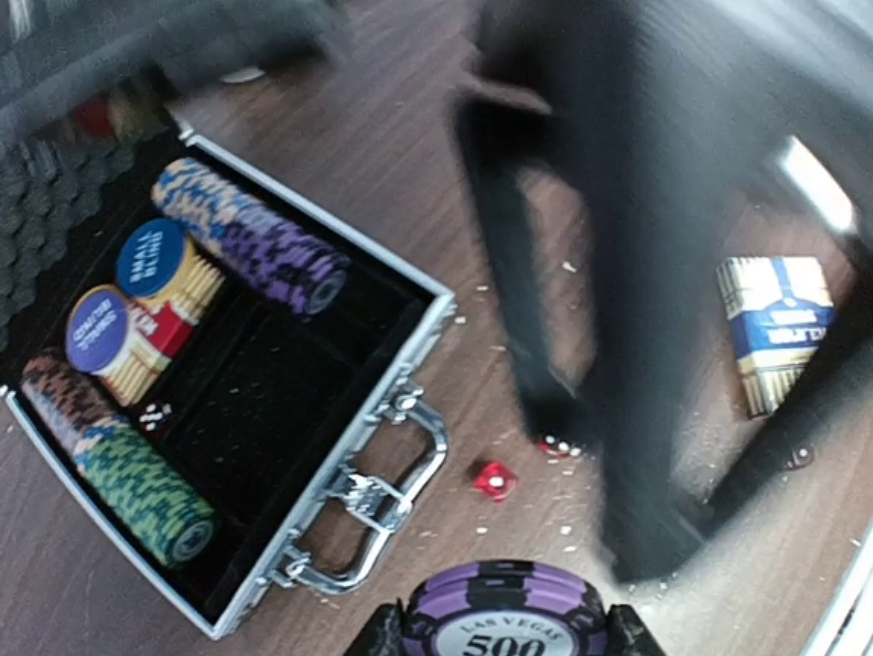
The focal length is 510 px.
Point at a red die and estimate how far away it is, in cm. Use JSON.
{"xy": [495, 480], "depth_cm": 23.8}
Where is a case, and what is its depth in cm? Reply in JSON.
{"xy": [276, 396], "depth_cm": 25.2}
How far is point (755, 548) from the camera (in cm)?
24.6
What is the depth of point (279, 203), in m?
0.25
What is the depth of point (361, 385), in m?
0.22
